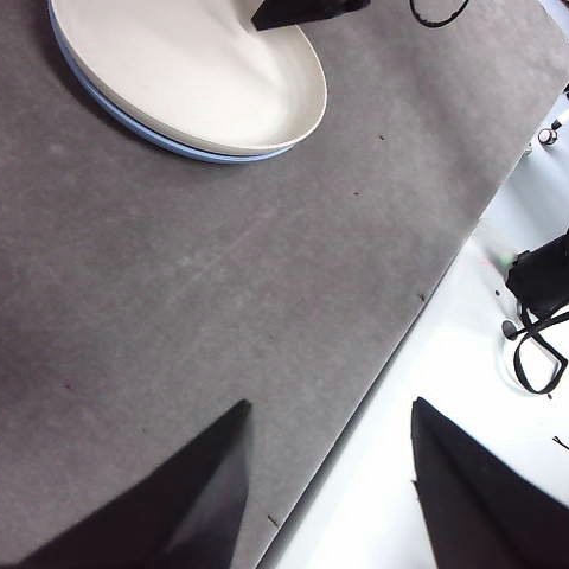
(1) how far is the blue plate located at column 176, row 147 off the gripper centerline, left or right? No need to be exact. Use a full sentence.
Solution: The left/right gap between the gripper fingers and the blue plate located at column 176, row 147 measures 11 centimeters left.
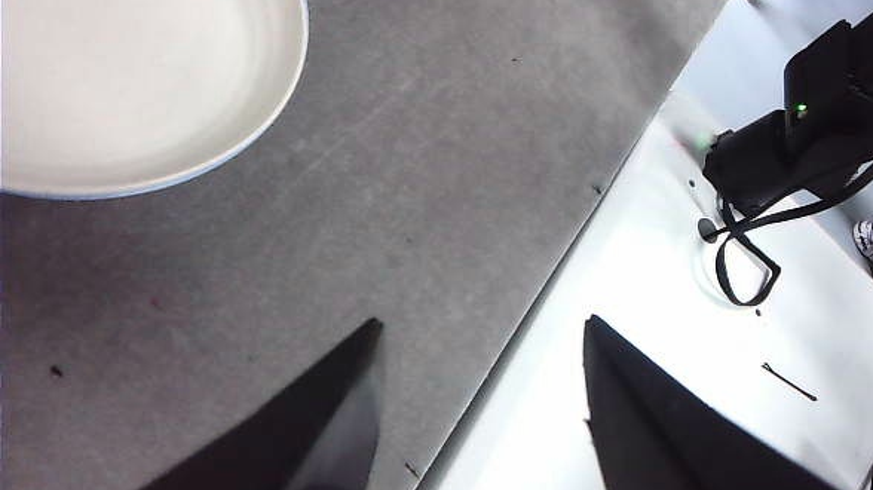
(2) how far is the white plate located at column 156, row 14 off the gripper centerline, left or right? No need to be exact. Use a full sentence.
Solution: The left/right gap between the gripper fingers and the white plate located at column 156, row 14 measures 15 centimeters left.
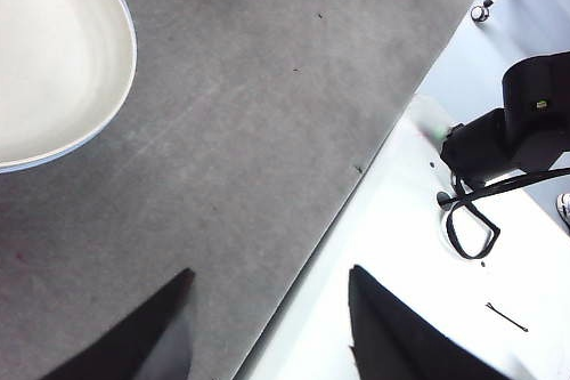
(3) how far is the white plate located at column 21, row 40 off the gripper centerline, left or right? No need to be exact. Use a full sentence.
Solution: The left/right gap between the gripper fingers and the white plate located at column 21, row 40 measures 15 centimeters left.
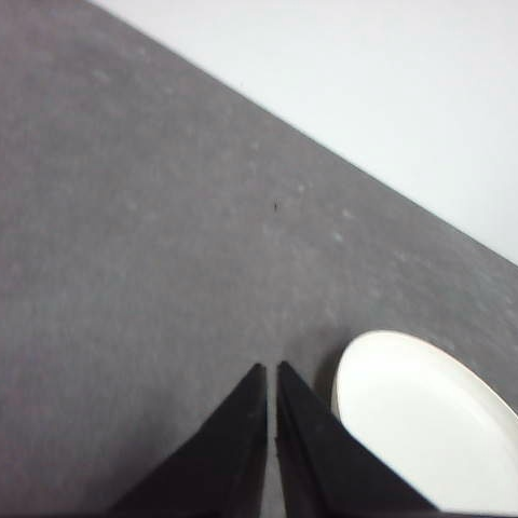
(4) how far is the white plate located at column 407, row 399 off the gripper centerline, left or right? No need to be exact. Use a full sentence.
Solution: The left/right gap between the gripper fingers and the white plate located at column 407, row 399 measures 10 centimeters right.
